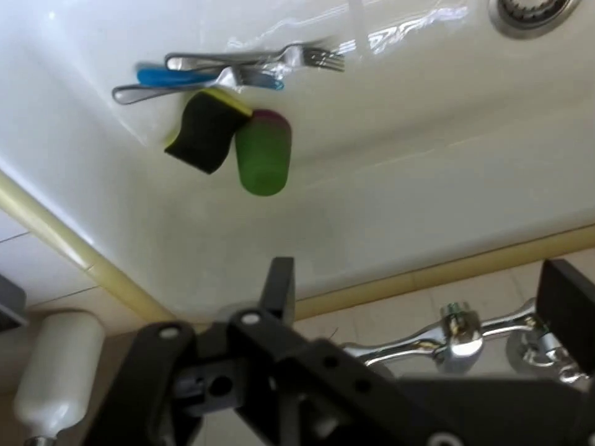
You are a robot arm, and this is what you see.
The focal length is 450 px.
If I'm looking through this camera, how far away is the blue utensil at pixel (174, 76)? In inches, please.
It's about 21.9 inches away.
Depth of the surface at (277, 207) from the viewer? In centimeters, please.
The surface at (277, 207) sits about 69.3 centimeters away.
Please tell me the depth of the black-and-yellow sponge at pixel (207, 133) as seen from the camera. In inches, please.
Maybe 23.9 inches.
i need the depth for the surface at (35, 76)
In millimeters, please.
513 millimeters.
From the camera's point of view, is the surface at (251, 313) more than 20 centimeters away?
No
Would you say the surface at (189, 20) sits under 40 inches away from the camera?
Yes
